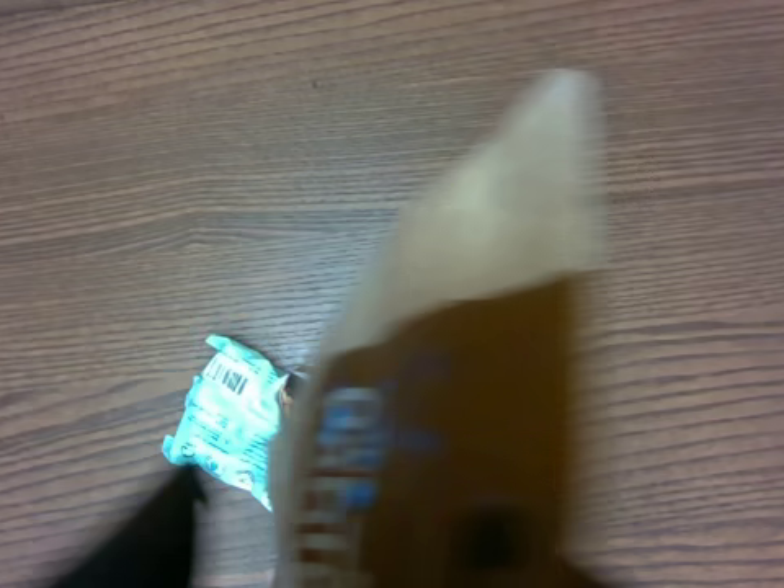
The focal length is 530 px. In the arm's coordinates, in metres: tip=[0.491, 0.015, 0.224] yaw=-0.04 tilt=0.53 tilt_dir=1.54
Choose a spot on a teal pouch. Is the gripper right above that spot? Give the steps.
Teal pouch: at (232, 415)
Spot straight below the gripper: (345, 388)
Error right in the picture ≈ -0.065 m
Error up in the picture ≈ -0.016 m
Picture right, in the arm's axes = (cos(yaw), sin(yaw)) = (cos(-0.04), sin(-0.04)) = (0.999, -0.040)
Picture up, in the arm's axes = (-sin(yaw), cos(yaw)) = (0.040, 0.999)
Move = error right × picture right + error up × picture up = -0.065 × (0.999, -0.040) + (-0.016) × (0.040, 0.999) = (-0.066, -0.013) m
Goal = tip + move = (0.491, 0.015) + (-0.066, -0.013) = (0.425, 0.002) m
Distance to move = √((-0.066)² + (-0.013)²) = 0.067 m
Lined up (within 0.02 m)? 0.067 ≥ 0.02, so no
